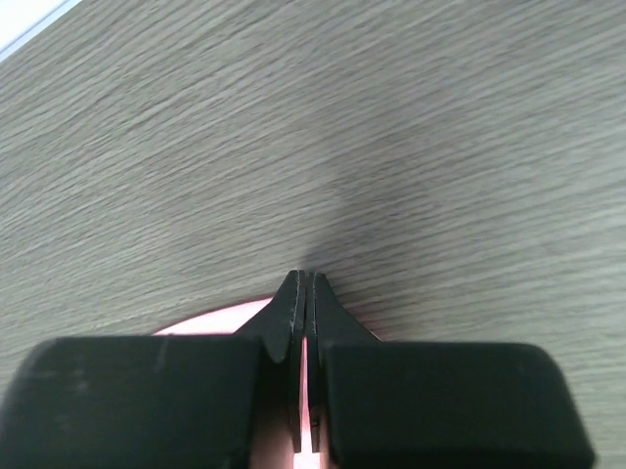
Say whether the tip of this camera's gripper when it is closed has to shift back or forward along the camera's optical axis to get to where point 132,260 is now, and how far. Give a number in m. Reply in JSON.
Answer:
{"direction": "forward", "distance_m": 0.036}

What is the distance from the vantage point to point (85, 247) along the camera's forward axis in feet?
0.64

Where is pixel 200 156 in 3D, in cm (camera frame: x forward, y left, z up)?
(16.1, 4.8, 3.3)

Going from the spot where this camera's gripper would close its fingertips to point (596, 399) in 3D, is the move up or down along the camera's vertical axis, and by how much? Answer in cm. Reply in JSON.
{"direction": "down", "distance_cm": 3.7}

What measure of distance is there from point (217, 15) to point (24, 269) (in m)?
0.18

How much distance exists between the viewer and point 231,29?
5.75 inches

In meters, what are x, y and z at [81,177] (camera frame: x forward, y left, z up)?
(0.187, 0.115, 0.028)

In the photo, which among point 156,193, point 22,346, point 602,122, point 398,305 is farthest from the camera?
point 22,346

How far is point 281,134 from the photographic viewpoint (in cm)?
14.7

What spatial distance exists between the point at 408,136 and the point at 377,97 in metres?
0.02

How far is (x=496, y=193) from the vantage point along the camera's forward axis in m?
0.12

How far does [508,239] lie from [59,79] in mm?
208

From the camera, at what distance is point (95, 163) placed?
18.2cm

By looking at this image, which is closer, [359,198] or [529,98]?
[529,98]

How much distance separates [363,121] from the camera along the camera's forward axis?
13.5cm

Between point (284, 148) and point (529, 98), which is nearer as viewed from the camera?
point (529, 98)

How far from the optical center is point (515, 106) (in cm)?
11.8

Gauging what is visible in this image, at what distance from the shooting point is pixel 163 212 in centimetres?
17.3

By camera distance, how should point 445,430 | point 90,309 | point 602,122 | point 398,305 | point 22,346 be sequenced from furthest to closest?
point 22,346
point 90,309
point 398,305
point 602,122
point 445,430

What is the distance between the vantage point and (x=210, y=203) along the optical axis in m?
0.16

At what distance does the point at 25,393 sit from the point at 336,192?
120 mm

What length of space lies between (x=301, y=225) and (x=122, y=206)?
0.09 metres

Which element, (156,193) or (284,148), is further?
(156,193)

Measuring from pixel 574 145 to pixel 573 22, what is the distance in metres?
0.04

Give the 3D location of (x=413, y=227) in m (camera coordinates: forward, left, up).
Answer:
(0.136, -0.035, 0.002)

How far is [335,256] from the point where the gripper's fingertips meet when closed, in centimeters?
1.4

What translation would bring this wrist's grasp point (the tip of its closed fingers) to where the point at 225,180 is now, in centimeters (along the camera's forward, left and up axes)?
(1.0, 3.4, 4.0)
